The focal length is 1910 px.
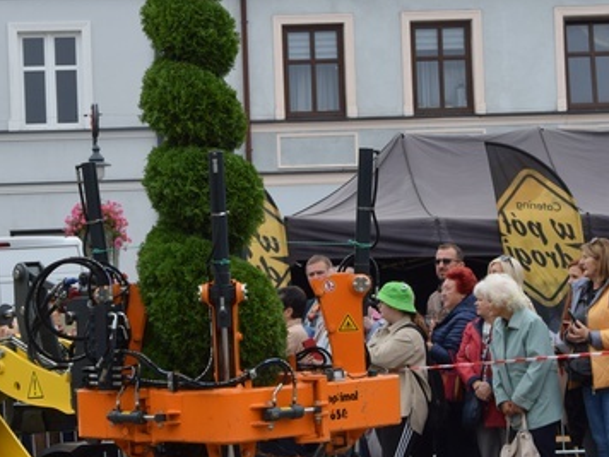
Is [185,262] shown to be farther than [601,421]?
No

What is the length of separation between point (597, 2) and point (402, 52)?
3.40 metres

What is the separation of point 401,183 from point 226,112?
42.3 ft

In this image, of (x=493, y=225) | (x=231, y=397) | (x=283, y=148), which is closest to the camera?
(x=231, y=397)

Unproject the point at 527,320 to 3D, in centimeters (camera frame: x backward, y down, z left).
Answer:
(-1335, 64, -154)

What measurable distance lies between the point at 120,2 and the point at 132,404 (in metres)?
22.8

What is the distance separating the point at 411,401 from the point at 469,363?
50 centimetres

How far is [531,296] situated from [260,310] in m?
7.60

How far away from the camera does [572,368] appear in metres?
13.2

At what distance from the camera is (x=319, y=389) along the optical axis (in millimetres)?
8525

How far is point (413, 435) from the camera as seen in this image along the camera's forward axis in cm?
1359

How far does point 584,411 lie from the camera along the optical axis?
14023mm

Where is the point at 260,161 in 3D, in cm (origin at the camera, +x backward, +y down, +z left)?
(-3098, -108, 71)

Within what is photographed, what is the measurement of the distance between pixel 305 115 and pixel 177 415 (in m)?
23.1

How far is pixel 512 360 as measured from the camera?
1324 centimetres

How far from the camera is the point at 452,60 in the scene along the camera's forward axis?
31.9m

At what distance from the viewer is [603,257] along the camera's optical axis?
43.1ft

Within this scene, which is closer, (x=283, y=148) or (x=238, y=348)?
(x=238, y=348)

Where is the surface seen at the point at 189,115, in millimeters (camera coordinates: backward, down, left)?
(-8941, -530, 542)

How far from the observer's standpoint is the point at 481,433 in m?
13.5

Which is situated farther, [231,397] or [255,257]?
[255,257]

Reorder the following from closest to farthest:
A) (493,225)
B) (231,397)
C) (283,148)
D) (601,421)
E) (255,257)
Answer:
(231,397)
(601,421)
(255,257)
(493,225)
(283,148)

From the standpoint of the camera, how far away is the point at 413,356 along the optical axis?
1353 centimetres
